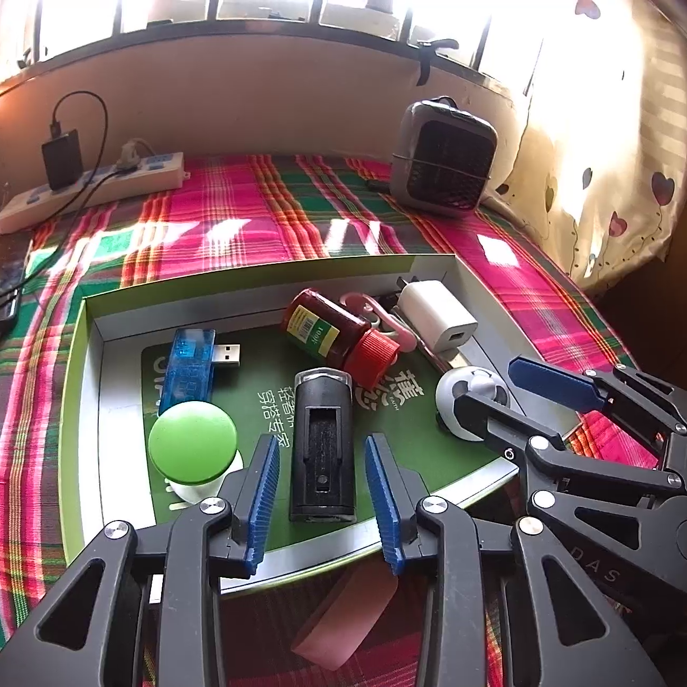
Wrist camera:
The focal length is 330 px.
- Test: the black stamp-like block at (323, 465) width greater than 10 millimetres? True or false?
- True.
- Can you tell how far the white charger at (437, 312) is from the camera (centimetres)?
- 17.2 centimetres.
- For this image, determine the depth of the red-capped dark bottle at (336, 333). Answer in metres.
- 0.155 metres.
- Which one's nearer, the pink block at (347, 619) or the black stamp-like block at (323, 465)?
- The pink block.
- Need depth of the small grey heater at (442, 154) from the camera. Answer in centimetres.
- 28.5 centimetres.
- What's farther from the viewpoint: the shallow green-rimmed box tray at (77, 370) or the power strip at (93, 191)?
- The power strip.
